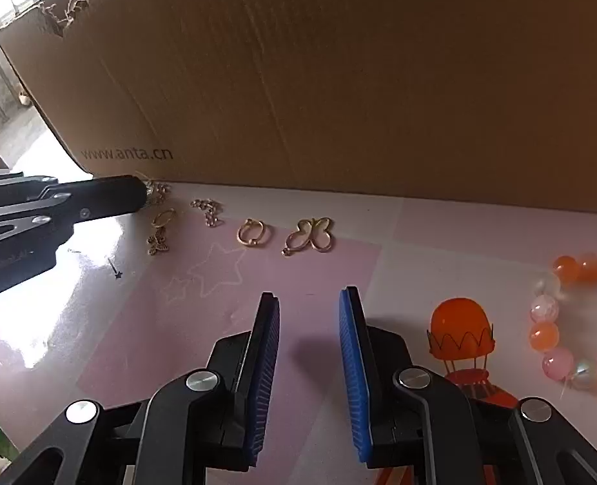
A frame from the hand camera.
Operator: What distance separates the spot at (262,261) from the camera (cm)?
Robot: ~15.5 cm
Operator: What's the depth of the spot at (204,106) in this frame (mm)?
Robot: ~147 mm
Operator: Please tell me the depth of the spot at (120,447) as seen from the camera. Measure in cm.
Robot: ~6.7 cm
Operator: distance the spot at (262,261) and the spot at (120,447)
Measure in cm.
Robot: ~9.7 cm
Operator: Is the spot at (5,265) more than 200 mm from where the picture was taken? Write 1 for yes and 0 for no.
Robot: 0
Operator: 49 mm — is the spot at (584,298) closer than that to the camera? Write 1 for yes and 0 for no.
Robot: 0
